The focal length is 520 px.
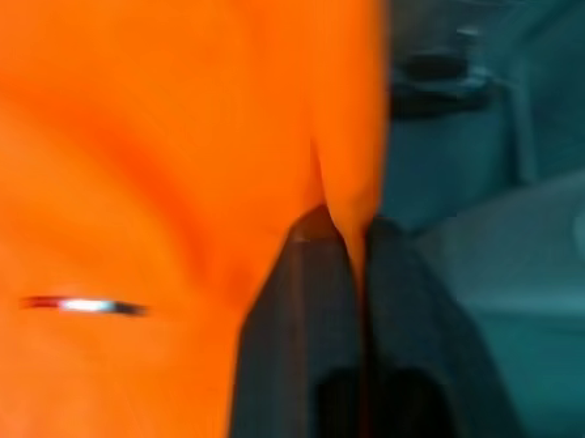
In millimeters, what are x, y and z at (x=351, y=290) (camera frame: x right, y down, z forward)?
(8, 10, 71)

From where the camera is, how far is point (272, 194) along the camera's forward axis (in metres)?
0.105

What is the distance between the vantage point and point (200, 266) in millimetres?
110

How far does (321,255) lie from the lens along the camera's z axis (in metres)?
0.075

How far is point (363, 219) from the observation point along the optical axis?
82mm

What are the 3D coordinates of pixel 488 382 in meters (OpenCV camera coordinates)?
(0.024, 0.020, 0.064)

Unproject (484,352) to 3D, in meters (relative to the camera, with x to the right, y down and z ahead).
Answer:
(0.025, 0.017, 0.067)

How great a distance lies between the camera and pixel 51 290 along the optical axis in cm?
12.2

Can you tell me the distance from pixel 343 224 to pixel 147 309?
5.5cm

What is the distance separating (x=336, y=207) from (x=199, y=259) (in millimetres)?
40

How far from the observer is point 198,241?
110 mm

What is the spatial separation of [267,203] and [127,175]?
33 mm

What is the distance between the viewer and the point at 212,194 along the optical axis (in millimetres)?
109

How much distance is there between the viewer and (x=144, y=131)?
115 millimetres

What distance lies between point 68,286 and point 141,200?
0.096 ft

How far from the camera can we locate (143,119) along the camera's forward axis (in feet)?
0.378
